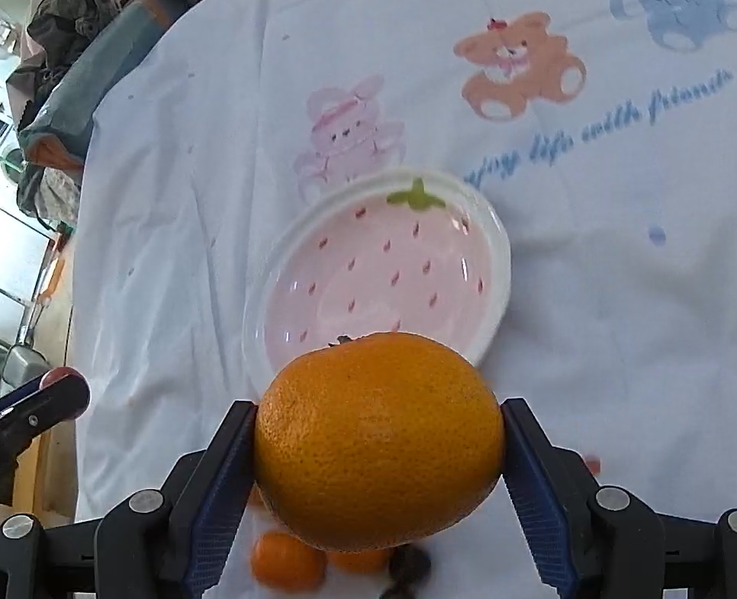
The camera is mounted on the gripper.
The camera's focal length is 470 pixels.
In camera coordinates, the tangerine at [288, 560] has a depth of 240 millimeters.
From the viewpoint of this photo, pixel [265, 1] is 615 millimeters away.
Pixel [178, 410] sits 365 millimeters from the camera.
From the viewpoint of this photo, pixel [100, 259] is 517 millimeters away.
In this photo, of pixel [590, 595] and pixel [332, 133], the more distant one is pixel [332, 133].
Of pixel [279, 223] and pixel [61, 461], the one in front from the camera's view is pixel [279, 223].
